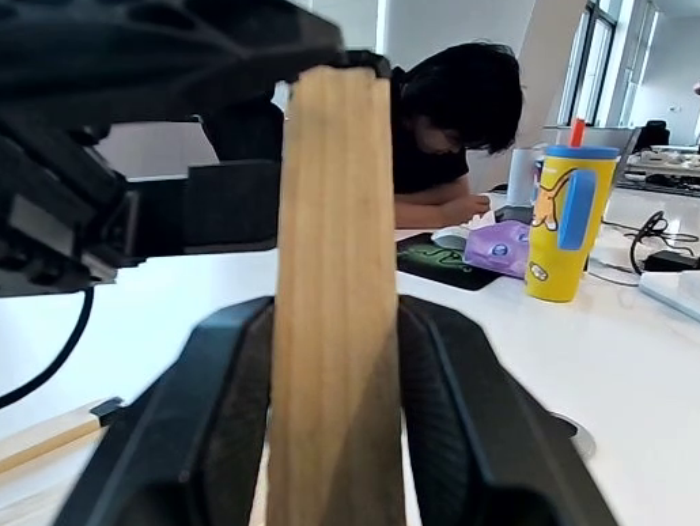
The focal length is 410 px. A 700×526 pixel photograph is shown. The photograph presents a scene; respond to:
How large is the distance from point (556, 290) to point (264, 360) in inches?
23.65

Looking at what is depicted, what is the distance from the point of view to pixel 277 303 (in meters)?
0.09

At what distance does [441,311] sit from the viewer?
0.08m

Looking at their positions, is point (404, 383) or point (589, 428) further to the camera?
point (589, 428)

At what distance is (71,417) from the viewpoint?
11.53 inches

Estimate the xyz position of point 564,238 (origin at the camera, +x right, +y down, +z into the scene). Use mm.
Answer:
(279, -30, 564)

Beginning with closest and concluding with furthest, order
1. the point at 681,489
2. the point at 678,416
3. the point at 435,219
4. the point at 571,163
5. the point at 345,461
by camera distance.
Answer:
the point at 345,461, the point at 681,489, the point at 678,416, the point at 571,163, the point at 435,219

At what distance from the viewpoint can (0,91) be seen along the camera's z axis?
3.16 inches

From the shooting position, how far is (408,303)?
0.286 feet

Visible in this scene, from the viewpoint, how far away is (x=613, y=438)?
327mm

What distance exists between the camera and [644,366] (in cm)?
44.3

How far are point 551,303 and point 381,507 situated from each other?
0.59 meters

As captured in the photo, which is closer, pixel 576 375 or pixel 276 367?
pixel 276 367

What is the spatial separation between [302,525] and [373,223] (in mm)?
64

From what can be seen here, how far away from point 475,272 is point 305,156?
2.125ft

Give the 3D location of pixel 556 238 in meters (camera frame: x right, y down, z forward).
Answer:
(0.274, -0.031, 0.574)

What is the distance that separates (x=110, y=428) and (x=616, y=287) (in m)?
0.77

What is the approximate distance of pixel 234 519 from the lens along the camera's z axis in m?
0.06

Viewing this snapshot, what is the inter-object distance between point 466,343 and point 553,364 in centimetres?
42.1

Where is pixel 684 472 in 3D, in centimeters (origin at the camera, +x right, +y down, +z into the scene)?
(23.8, 15.0, 29.7)

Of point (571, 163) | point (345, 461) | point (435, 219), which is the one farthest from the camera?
point (435, 219)

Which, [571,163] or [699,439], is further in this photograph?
[571,163]

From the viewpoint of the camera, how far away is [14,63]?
3.11 inches
